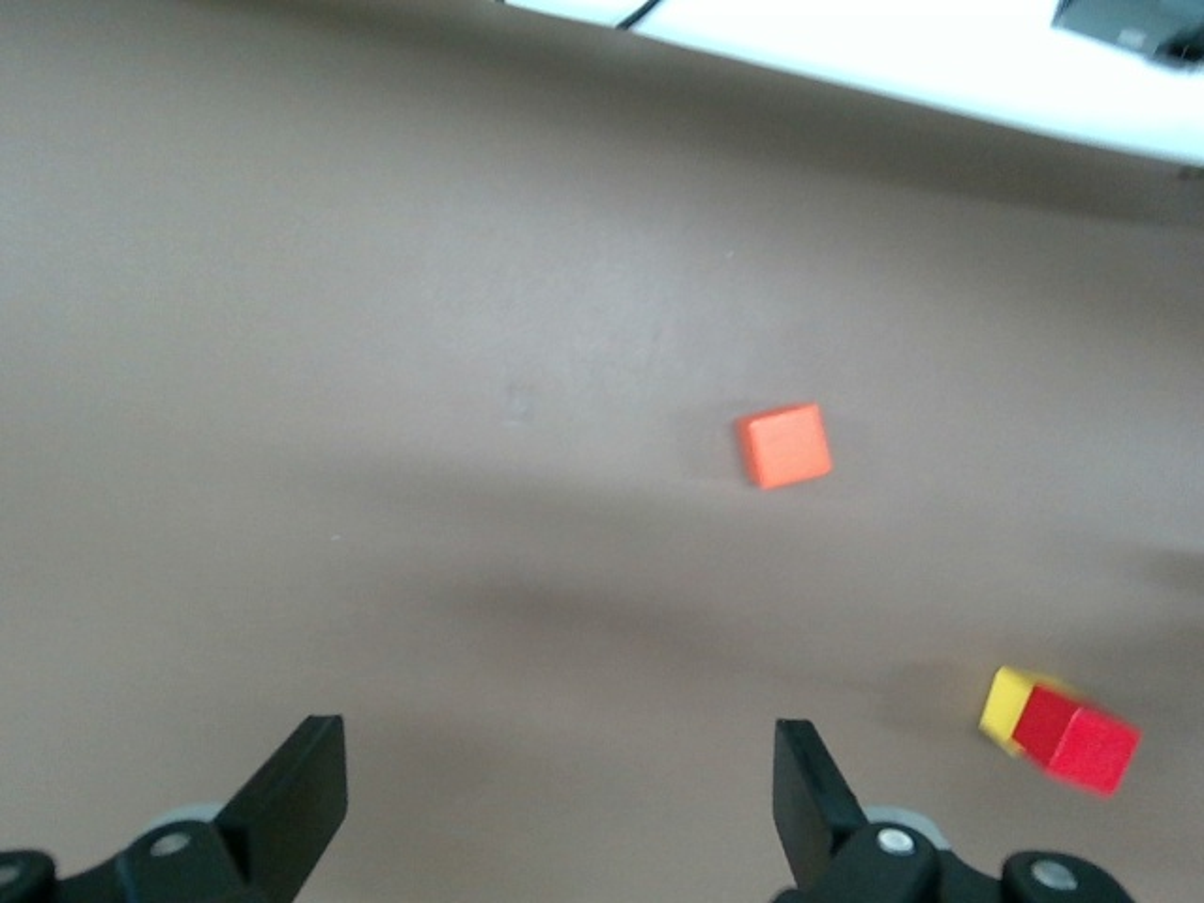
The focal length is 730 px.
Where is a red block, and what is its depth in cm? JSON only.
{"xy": [1080, 744], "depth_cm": 49.2}
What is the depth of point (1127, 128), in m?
0.52
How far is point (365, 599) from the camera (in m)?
0.56
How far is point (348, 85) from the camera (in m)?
0.52
